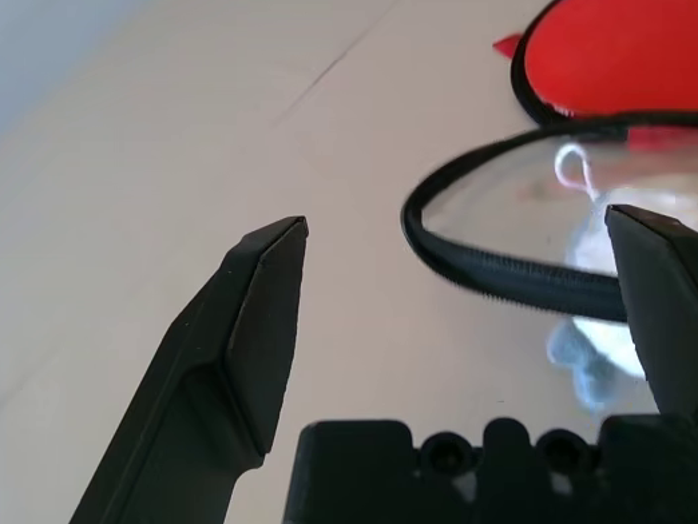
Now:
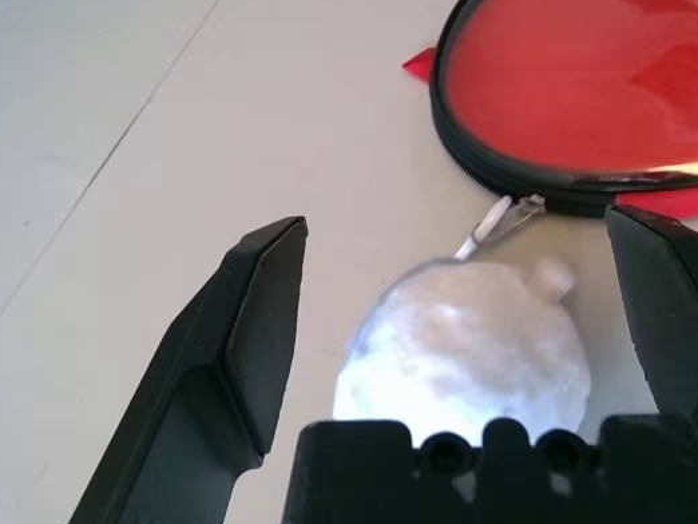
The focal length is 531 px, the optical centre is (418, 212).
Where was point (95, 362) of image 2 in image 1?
[331, 221]
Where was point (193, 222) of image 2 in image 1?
[420, 133]
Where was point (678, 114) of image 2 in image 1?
out of view
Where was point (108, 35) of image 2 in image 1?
out of view
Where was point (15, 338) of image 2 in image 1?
[259, 194]
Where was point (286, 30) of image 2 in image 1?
out of view
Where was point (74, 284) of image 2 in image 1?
[310, 163]
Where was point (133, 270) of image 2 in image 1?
[364, 161]
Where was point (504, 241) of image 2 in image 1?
out of view
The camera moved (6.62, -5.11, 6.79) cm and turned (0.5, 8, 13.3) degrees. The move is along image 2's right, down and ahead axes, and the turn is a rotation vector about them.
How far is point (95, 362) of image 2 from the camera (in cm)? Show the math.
In image 1: (331, 221)
Lens distortion: small
With the camera's turn undone = (331, 221) rotated by (-0.5, -8, -13.3) degrees = (258, 255)
Shift in x = 258 - 95 = 163 px
Pixels from centre = 258 - 418 = -160 px
Depth = (focal length * move right - pixels from centre * move ahead) / shift = (531 * 6.62 - (-160) * 6.79) / 163 = (3515.22 - (-1086.4)) / 163 = 4601.62 / 163 = 28.2 cm
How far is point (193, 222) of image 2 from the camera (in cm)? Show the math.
In image 1: (420, 133)
Lens distortion: small
With the camera's turn undone = (420, 133) rotated by (-0.5, -8, -13.3) degrees = (328, 147)
Shift in x = 328 - 193 = 135 px
Pixels from centre = 328 - 418 = -90 px
Depth = (focal length * move right - pixels from centre * move ahead) / shift = (531 * 6.62 - (-90) * 6.79) / 135 = (3515.22 - (-611.1)) / 135 = 4126.32 / 135 = 30.6 cm
